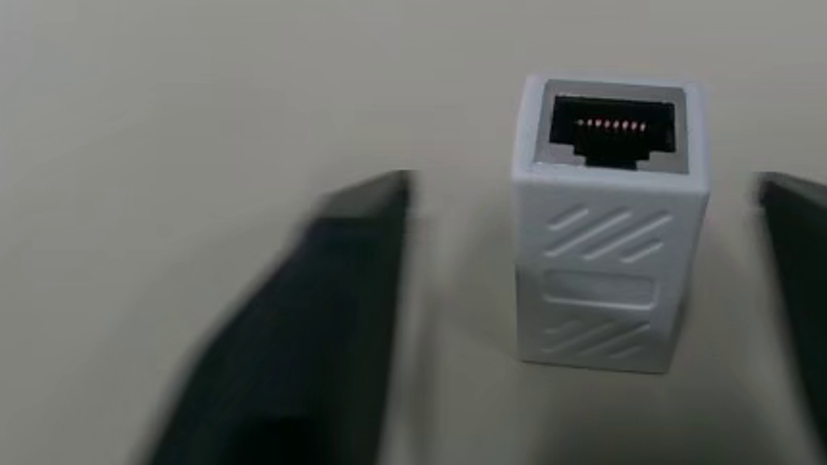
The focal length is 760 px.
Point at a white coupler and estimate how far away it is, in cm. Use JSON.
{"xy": [608, 220], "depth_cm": 8.9}
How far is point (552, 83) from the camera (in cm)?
9.8
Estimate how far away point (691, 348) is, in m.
0.108
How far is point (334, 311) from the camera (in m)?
0.074
